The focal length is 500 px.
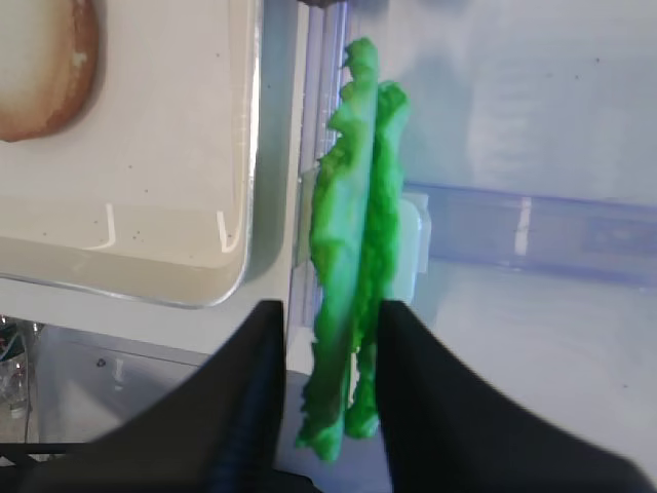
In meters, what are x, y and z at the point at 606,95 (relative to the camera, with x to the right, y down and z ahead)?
(0.107, -0.053, 0.198)

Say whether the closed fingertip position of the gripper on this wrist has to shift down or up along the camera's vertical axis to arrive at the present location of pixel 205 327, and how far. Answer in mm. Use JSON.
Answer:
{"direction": "down", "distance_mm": 24}

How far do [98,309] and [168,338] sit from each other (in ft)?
0.136

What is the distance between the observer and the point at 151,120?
0.235m

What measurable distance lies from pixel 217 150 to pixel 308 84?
2.05 inches

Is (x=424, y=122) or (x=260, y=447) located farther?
(x=424, y=122)

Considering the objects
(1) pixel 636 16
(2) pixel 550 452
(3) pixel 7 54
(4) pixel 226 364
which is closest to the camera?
(2) pixel 550 452

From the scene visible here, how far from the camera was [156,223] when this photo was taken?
24.6cm

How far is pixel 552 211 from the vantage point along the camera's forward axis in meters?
0.211

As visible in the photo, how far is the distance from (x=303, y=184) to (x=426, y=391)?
16.1 cm

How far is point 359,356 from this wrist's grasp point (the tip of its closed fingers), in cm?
1.3

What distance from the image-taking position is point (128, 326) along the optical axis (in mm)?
270

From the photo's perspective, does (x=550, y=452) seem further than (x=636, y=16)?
No

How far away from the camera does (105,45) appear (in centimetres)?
23.1

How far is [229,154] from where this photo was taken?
0.760 ft

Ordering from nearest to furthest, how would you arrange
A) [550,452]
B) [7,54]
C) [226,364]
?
1. [550,452]
2. [226,364]
3. [7,54]

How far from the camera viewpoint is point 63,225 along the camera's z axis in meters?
0.257

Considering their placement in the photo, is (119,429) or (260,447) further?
(260,447)

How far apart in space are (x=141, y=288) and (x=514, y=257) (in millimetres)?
171

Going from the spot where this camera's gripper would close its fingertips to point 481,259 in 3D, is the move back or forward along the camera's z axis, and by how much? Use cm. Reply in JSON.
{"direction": "forward", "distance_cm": 9.9}

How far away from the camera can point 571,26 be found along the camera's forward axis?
0.194 meters

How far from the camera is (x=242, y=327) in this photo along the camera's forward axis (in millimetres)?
103

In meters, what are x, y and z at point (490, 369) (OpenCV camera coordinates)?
(0.074, 0.064, 0.233)

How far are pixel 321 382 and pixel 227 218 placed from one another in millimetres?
139

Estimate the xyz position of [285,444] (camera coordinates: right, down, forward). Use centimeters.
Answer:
(-4.9, 23.1, 54.6)

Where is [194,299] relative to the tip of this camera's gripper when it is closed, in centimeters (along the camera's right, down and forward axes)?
(-6.1, 0.6, 10.5)

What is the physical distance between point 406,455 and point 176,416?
1.59 inches
